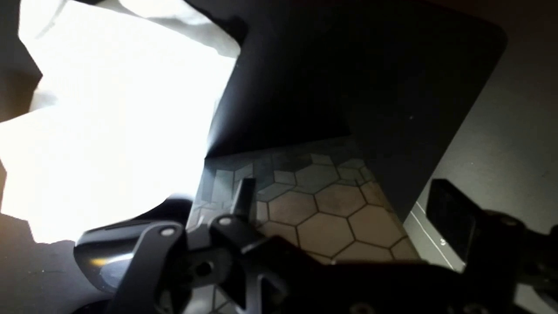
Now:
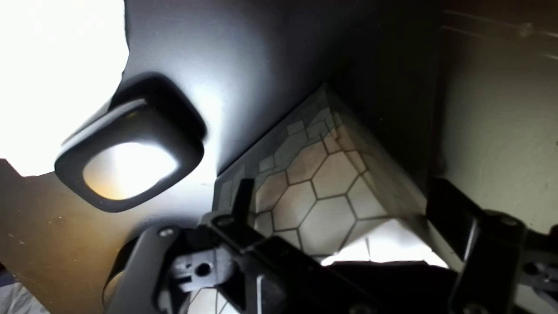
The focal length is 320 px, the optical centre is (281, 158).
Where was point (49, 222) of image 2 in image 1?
[27, 273]
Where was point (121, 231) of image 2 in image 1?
[91, 294]
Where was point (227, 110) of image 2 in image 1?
hidden
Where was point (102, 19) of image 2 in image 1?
[172, 167]
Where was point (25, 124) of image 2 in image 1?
[63, 209]
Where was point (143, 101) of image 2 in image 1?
hidden
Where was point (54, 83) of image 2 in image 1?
[108, 192]
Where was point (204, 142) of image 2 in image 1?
hidden
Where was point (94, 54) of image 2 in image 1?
[152, 184]
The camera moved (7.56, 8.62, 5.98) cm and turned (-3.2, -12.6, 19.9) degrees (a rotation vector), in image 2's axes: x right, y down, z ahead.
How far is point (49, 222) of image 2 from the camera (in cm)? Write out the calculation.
In image 1: (27, 273)
Lens distortion: small
With the camera's turn undone = (27, 273) rotated by (3.2, 12.6, -19.9) degrees = (170, 299)
Parallax in x = 170 - 49 = 121 px
Pixels from centre = 170 - 281 = -111 px
Depth = (focal length * move right - pixels from centre * move ahead) / parallax = (320 * 7.56 - (-111) * 5.98) / 121 = (2419.2 - (-663.78)) / 121 = 3082.98 / 121 = 25.5 cm
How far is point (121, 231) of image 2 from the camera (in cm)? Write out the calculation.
In image 1: (91, 294)
Lens distortion: small
With the camera's turn undone = (91, 294) rotated by (3.2, 12.6, -19.9) degrees = (225, 303)
Parallax in x = 225 - 121 = 104 px
Pixels from centre = 225 - 281 = -56 px
Depth = (focal length * move right - pixels from centre * move ahead) / parallax = (320 * 7.56 - (-56) * 5.98) / 104 = (2419.2 - (-334.88)) / 104 = 2754.08 / 104 = 26.5 cm
